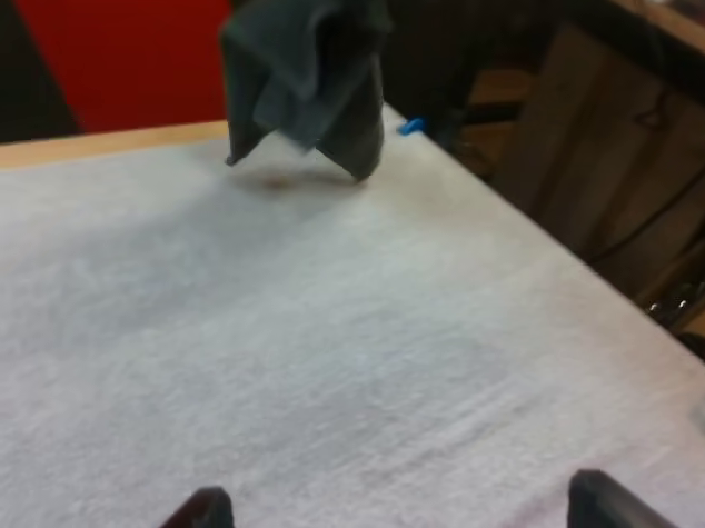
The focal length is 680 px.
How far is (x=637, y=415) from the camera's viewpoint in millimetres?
415

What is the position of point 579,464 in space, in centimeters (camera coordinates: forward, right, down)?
(37.6, 12.7, 11.2)

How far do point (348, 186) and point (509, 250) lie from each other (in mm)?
133

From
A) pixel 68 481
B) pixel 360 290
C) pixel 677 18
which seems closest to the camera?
pixel 68 481

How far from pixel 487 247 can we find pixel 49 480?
33.0cm

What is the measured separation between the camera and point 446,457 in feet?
1.18

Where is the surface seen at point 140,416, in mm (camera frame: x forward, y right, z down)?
(341, -106, 76)

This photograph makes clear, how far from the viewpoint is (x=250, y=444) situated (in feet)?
1.13

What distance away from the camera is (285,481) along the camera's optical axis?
33.2 centimetres

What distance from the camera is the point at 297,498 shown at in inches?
12.90

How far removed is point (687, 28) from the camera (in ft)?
2.18

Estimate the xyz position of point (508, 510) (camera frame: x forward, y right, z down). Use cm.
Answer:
(34.4, 8.0, 12.6)

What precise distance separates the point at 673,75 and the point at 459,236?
0.34 meters

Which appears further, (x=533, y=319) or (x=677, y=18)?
(x=677, y=18)

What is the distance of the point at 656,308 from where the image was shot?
0.65 metres

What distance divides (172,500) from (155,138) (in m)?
0.29

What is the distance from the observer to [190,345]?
378 millimetres

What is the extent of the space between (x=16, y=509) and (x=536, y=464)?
25.8cm

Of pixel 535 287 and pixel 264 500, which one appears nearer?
pixel 264 500

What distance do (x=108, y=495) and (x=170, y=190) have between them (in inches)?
8.79

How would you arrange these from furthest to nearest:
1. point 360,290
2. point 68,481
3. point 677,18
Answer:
point 677,18, point 360,290, point 68,481

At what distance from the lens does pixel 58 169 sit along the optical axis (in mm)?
458
